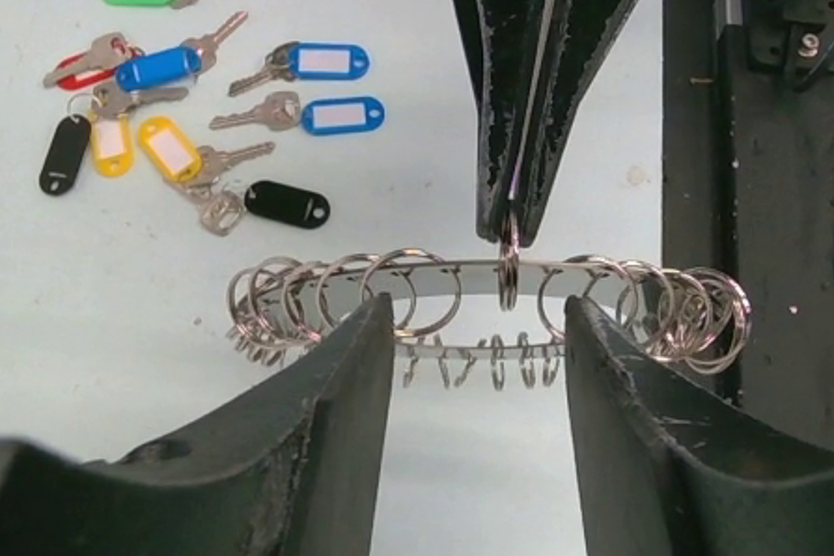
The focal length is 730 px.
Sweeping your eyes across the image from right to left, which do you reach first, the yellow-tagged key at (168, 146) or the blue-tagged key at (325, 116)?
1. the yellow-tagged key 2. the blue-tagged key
2
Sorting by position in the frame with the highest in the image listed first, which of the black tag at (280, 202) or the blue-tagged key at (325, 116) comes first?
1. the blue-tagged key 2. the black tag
1
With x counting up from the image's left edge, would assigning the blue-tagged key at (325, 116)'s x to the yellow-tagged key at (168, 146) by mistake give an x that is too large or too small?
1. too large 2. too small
1
